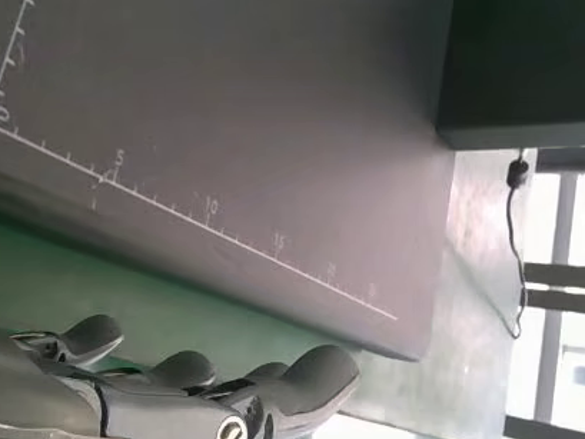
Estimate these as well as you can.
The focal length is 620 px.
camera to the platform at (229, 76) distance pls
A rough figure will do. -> 25 cm
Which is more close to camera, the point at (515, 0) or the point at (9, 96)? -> the point at (9, 96)
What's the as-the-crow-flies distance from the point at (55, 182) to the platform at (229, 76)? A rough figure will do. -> 9 cm
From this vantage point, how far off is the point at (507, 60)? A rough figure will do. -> 41 cm
